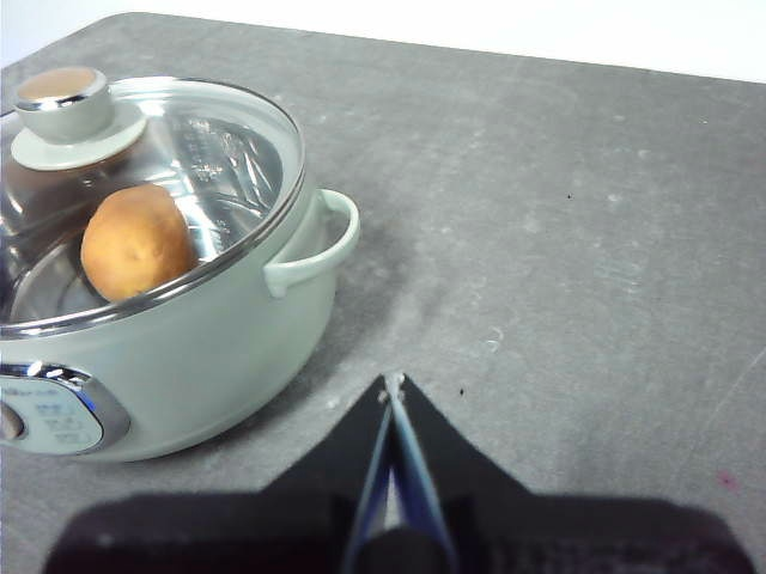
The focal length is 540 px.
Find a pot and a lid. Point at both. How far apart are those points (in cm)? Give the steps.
Pot: pixel (145, 376), depth ≈ 26.6 cm
Lid: pixel (84, 138), depth ≈ 28.0 cm
Offset in the image plane ≈ 12.7 cm
Depth offset = 28.0 − 26.6 = 1.4 cm
Total distance = √(offset in the image plane² + depth offset²) = √(12.7² + 1.4²) = 12.8 cm
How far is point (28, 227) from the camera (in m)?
0.37
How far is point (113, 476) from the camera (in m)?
0.33
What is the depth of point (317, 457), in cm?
8.9
